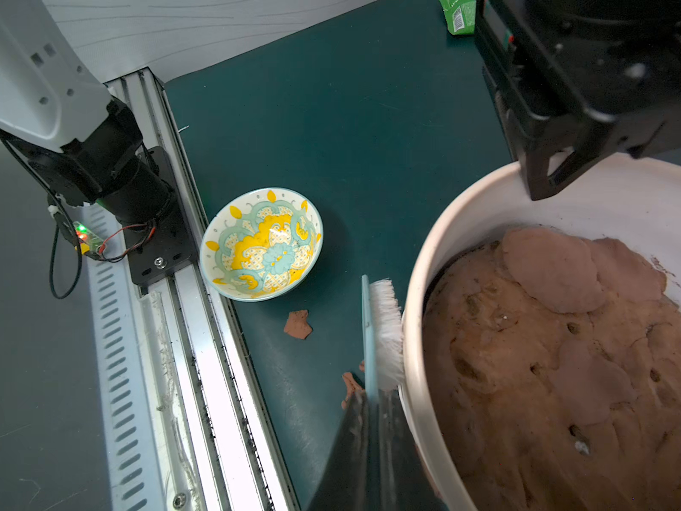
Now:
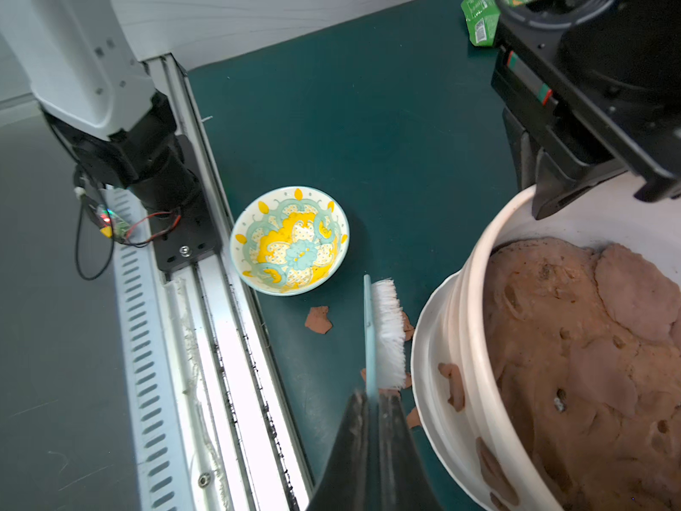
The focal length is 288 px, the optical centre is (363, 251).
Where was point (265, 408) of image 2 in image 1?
[245, 420]
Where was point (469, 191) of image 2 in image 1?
[451, 181]
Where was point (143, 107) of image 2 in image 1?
[99, 116]
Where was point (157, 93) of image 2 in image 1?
[113, 101]
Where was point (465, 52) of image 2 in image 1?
[444, 42]
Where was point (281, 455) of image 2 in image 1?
[261, 470]
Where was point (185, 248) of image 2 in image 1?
[159, 260]
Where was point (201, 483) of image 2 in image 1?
[176, 505]
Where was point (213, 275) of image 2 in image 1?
[190, 286]
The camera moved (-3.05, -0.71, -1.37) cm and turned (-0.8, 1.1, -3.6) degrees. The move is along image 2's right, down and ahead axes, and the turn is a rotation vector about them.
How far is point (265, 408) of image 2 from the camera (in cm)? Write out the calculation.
Match in image 1: (245, 420)
Lens distortion: small, but non-square pixels can throw off triangulation
Depth ~ 29.1 cm
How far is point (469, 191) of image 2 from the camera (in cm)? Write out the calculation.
Match in image 1: (451, 181)
Lens distortion: small
Without the rotation = (451, 181) rotated by (0.8, -1.1, 3.6) degrees = (450, 183)
Parallax in x = 450 - 469 = -19 px
Pixels from centre = 450 - 363 = 87 px
Depth = (focal length * move right - pixels from centre * move ahead) / parallax = (288 * (-3.05) - 87 * (-1.37)) / (-19) = (-878.4 - (-119.19)) / (-19) = -759.21 / (-19) = 40.0 cm
